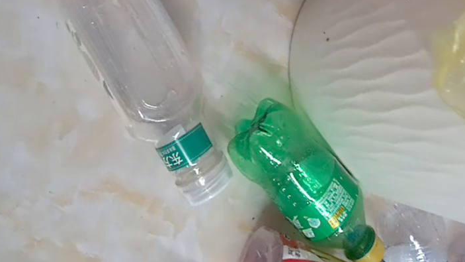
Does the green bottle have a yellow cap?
Yes, it does.
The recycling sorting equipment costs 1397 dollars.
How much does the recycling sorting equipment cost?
The recycling sorting equipment costs 1397 dollars.
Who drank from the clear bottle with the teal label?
I can't tell from the photo who drank from it.
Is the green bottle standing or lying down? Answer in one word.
Lying
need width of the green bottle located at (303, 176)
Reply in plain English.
The green bottle located at (303, 176) measures 59 millimetres across.
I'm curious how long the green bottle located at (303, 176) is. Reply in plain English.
The span of the green bottle located at (303, 176) along its longest direction is 151 millimetres.
